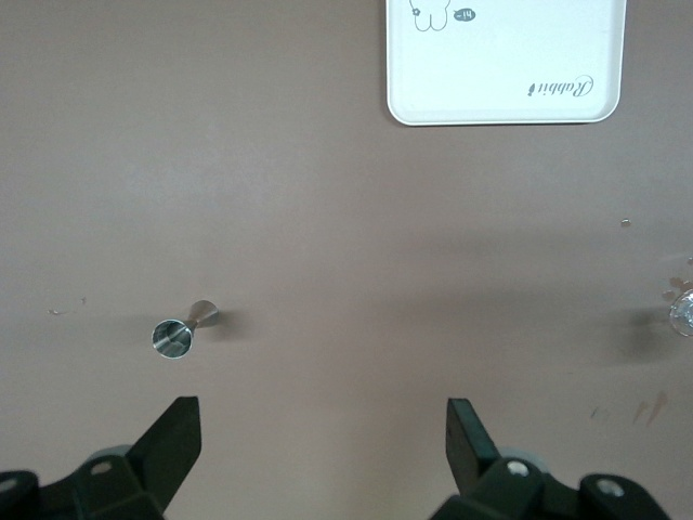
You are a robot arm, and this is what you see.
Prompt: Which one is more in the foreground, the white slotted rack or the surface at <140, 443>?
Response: The camera can't see the white slotted rack from here.

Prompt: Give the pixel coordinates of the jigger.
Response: <182, 328>

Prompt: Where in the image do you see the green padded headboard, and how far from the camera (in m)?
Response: There isn't a green padded headboard in this view.

